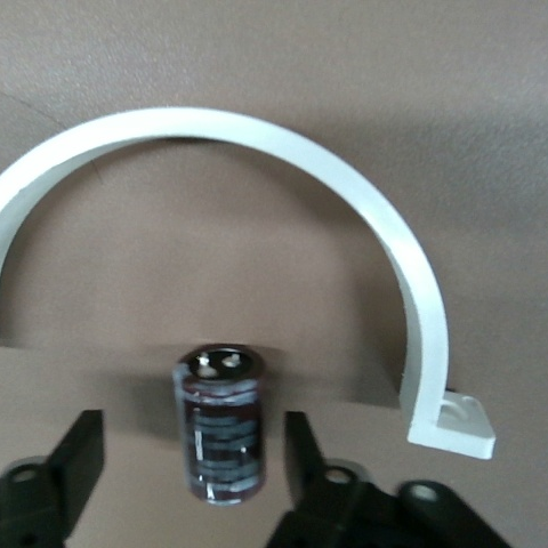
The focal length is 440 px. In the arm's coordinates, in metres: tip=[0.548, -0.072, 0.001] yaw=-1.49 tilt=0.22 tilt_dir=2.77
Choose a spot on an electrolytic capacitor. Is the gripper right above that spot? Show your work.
Electrolytic capacitor: at (218, 377)
Going straight down, the gripper lands at: (192, 446)
Offset right in the picture ≈ 0.012 m
Offset up in the picture ≈ 0.036 m
Picture right, in the arm's axes = (cos(yaw), sin(yaw)) = (cos(-1.49), sin(-1.49)) = (0.081, -0.997)
Picture up, in the arm's axes = (-sin(yaw), cos(yaw)) = (0.997, 0.081)
Move = offset right × picture right + offset up × picture up = 0.012 × (0.081, -0.997) + 0.036 × (0.997, 0.081) = (0.037, -0.009) m
Goal = tip + move = (0.548, -0.072) + (0.037, -0.009) = (0.585, -0.081) m
Length of the move = √(0.037² + (-0.009)²) = 0.038 m
Lined up (within 0.02 m)? 0.038 ≥ 0.02, so no
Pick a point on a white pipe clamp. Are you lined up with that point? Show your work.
White pipe clamp: at (449, 421)
Going straight down, the gripper lands at: (192, 446)
Offset right in the picture ≈ 0.085 m
Offset up in the picture ≈ 0.022 m
Picture right, in the arm's axes = (cos(yaw), sin(yaw)) = (cos(-1.49), sin(-1.49)) = (0.081, -0.997)
Picture up, in the arm's axes = (-sin(yaw), cos(yaw)) = (0.997, 0.081)
Move = offset right × picture right + offset up × picture up = 0.085 × (0.081, -0.997) + 0.022 × (0.997, 0.081) = (0.029, -0.083) m
Goal = tip + move = (0.548, -0.072) + (0.029, -0.083) = (0.577, -0.155) m
Length of the move = √(0.029² + (-0.083)²) = 0.088 m
Lined up (within 0.02 m)? 0.088 ≥ 0.02, so no
